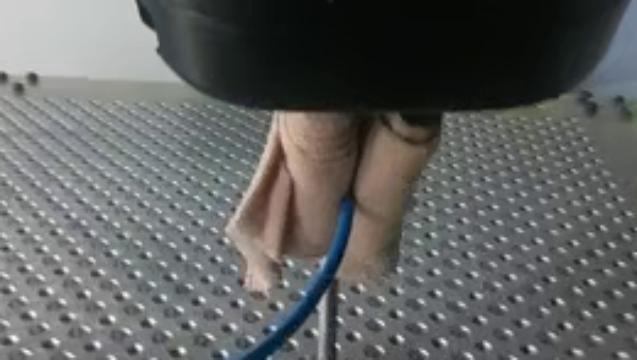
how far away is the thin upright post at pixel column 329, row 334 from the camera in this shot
Depth: 12.2 inches.
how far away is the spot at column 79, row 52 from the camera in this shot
Depth: 45.1 inches.
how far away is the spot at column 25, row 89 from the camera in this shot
Depth: 26.4 inches.
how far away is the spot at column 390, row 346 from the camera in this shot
Depth: 13.6 inches.
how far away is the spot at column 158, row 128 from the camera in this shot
Depth: 23.1 inches.
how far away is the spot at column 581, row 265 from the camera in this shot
Depth: 16.1 inches.
